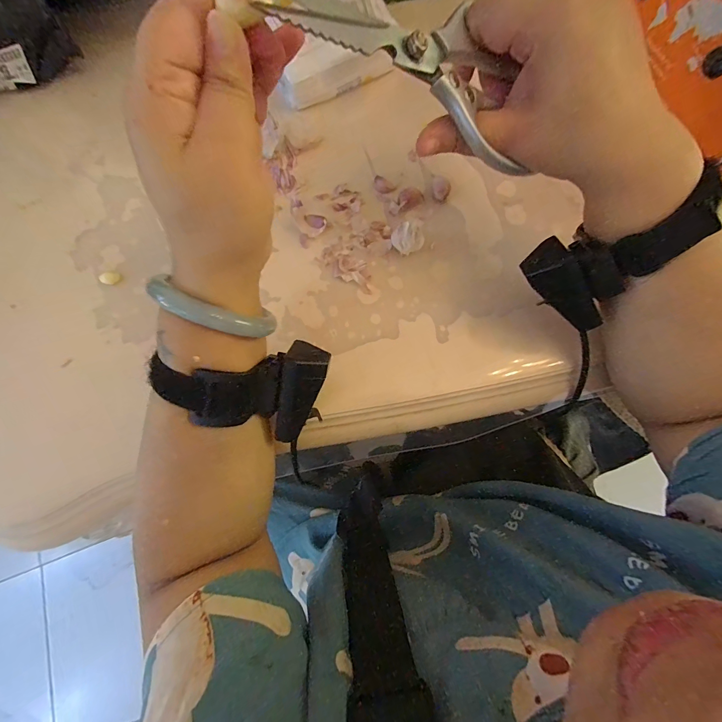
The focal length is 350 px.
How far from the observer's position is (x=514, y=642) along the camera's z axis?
0.676 feet

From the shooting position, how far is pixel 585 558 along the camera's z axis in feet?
0.845

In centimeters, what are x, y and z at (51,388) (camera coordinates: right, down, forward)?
(-26.7, 2.3, 30.0)

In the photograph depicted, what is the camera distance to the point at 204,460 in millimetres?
218

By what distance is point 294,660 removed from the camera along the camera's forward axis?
0.210 meters

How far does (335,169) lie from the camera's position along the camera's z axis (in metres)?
0.340

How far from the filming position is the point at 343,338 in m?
0.302

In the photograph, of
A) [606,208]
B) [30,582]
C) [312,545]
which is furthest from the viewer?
[30,582]

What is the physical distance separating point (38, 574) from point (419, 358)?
140.4cm

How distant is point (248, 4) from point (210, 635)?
1.025 feet

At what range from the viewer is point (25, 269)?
12.60 inches

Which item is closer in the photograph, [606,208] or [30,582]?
[606,208]

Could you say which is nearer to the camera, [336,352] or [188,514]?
[188,514]

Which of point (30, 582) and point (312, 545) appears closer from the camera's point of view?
point (312, 545)

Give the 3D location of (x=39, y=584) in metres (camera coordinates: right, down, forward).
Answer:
(-0.957, 0.665, 1.033)

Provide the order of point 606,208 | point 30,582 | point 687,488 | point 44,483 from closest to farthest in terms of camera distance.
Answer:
1. point 606,208
2. point 687,488
3. point 44,483
4. point 30,582

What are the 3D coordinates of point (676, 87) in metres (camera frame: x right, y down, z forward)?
(0.260, -0.225, 0.286)

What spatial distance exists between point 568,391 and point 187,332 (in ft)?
0.998

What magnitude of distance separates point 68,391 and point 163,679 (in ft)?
0.768

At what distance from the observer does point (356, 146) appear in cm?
34.5

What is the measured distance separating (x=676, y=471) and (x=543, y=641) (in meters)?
0.157

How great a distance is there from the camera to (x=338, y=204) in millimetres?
328

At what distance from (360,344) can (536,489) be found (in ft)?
0.749
